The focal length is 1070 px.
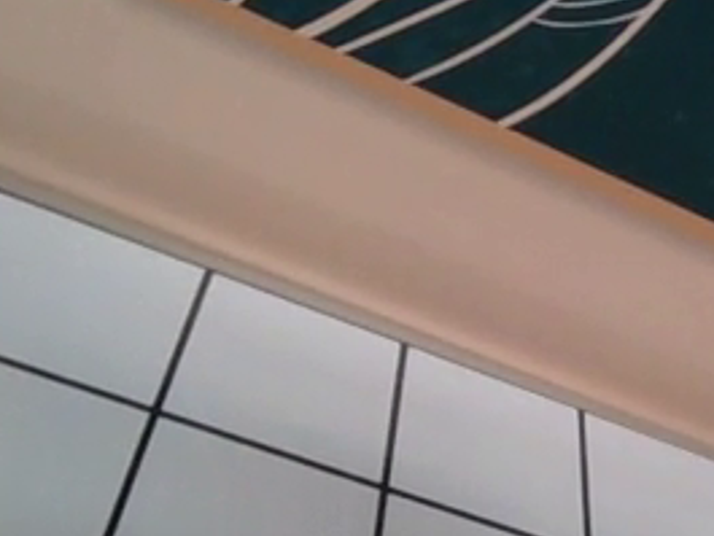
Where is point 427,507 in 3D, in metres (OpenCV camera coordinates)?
(0.030, 0.104, 0.455)

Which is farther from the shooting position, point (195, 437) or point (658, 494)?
point (658, 494)

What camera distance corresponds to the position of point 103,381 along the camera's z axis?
44.7 centimetres

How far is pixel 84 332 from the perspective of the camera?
465 millimetres

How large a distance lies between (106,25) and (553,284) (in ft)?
0.79

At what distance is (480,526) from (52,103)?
0.28m

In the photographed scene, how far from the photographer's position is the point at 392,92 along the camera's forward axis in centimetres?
50.0

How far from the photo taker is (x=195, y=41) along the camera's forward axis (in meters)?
0.50

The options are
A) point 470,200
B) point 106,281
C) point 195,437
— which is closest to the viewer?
point 195,437

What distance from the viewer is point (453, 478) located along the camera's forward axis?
0.47m

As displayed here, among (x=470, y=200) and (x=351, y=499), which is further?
(x=470, y=200)

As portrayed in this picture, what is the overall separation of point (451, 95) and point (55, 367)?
208 millimetres

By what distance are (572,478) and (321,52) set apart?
22.9cm

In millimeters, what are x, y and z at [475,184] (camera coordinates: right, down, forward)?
(58, -40, 520)

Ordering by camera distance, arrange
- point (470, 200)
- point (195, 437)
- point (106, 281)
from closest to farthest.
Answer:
point (195, 437)
point (106, 281)
point (470, 200)

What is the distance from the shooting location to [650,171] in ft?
1.65

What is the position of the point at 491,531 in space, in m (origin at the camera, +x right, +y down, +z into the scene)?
(0.059, 0.116, 0.456)

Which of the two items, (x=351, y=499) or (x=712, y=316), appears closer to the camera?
(x=351, y=499)

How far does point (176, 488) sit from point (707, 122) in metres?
0.28

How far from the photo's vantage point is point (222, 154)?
1.741 ft

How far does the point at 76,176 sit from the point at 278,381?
149 millimetres

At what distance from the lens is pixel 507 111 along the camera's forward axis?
49.6 centimetres

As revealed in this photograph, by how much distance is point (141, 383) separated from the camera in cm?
45.4
